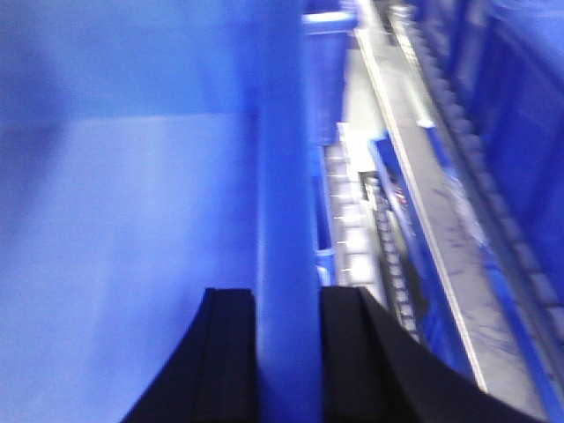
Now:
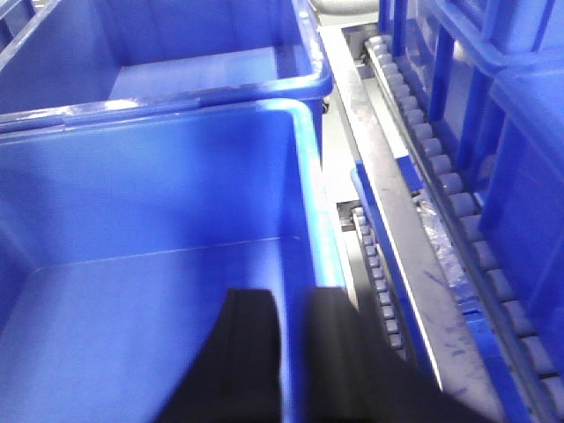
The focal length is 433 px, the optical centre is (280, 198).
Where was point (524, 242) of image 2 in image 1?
[522, 162]
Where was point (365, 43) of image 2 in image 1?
[391, 12]
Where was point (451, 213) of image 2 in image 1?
[461, 152]
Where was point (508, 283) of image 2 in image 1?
[507, 204]
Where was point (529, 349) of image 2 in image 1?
[520, 254]
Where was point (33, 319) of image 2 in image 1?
hidden
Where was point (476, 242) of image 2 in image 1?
[481, 174]
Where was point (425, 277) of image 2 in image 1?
[433, 192]
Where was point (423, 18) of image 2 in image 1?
out of view
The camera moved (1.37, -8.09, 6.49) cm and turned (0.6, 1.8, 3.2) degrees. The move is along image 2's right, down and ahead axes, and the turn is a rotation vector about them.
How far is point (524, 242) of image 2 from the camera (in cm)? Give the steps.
Match in image 1: (522, 162)
Lens distortion: small
With the camera's turn undone = (522, 162) rotated by (-0.6, -1.8, -3.2) degrees = (502, 154)
Parallax in y = 154 - 242 = -88 px
Pixels from centre = 154 - 198 = -44 px
Depth = (focal length × move down - pixels from centre × move ahead) / parallax = (433 × (-8.09) - (-44) × 6.49) / (-88) = (-3502.97 - (-285.56)) / (-88) = -3217.41 / (-88) = 36.6 cm
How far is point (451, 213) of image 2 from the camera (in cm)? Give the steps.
Match in image 1: (461, 152)
Lens distortion: small
With the camera's turn undone = (461, 152) rotated by (-0.6, -1.8, -3.2) degrees = (442, 148)
Parallax in y = 148 - 213 = -65 px
Pixels from centre = 148 - 198 = -50 px
Depth = (focal length × move down - pixels from centre × move ahead) / parallax = (433 × (-8.09) - (-50) × 6.49) / (-65) = (-3502.97 - (-324.5)) / (-65) = -3178.47 / (-65) = 48.9 cm
